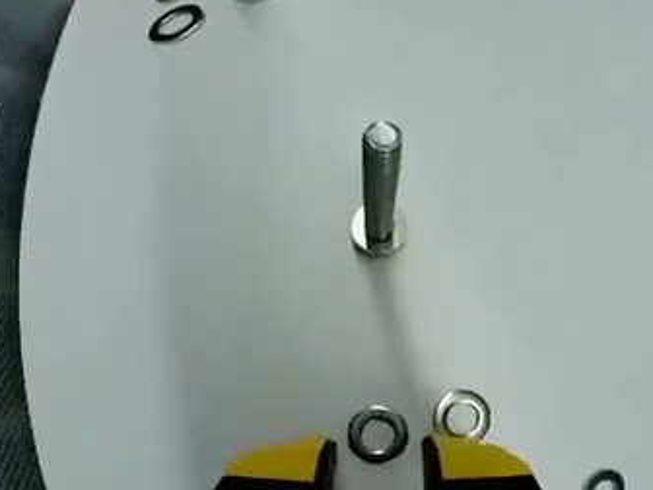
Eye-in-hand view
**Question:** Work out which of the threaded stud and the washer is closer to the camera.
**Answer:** threaded stud

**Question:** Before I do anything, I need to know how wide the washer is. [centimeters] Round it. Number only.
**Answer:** 2

